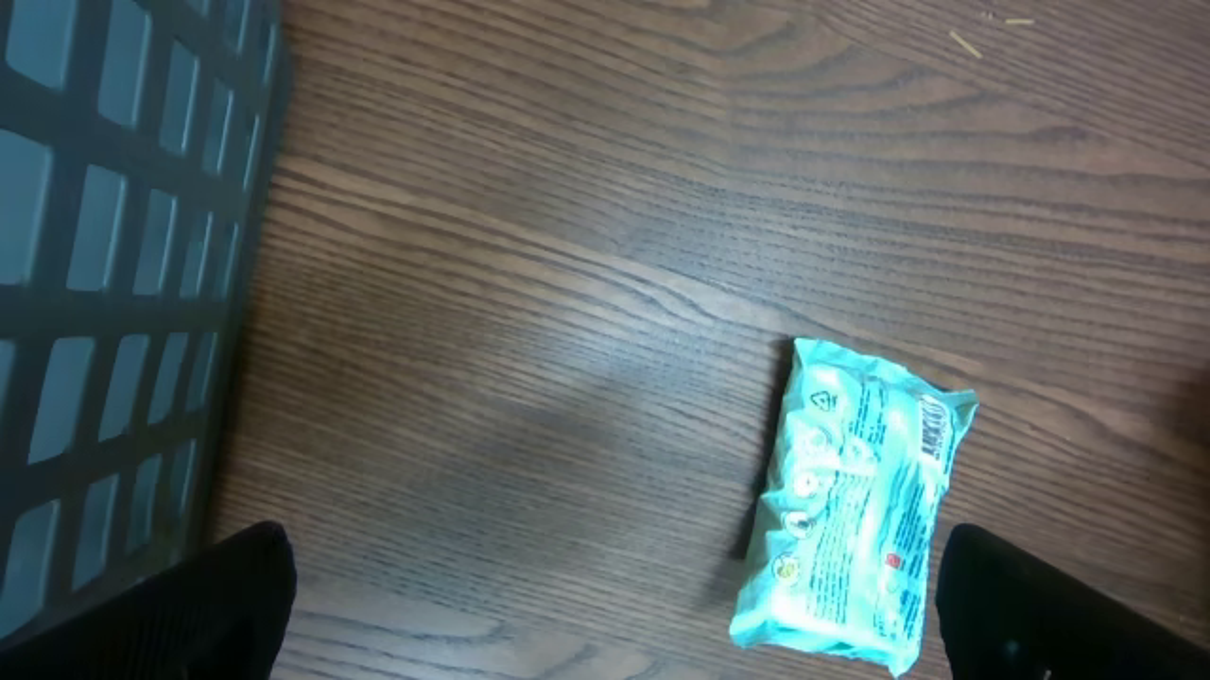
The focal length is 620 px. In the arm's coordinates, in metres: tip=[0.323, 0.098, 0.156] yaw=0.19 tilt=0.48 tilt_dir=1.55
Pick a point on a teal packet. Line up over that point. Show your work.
Teal packet: pixel (872, 431)
Where the gripper would land: (563, 424)
Offset right in the picture: about 0.125 m
Offset up in the picture: about 0.000 m
Picture right, in the arm's axes = (cos(yaw), sin(yaw)) = (cos(0.19), sin(0.19)) = (0.982, 0.189)
Picture up, in the arm's axes = (-sin(yaw), cos(yaw)) = (-0.189, 0.982)
Move = offset right * picture right + offset up * picture up = 0.125 * (0.982, 0.189) + 0.000 * (-0.189, 0.982) = (0.123, 0.024) m
Goal = tip + move = (0.323, 0.098) + (0.123, 0.024) = (0.446, 0.122) m
Length of the move = sqrt(0.123^2 + 0.024^2) = 0.125 m
Lined up to begin with (within 0.02 m)? 0.125 >= 0.02, so no
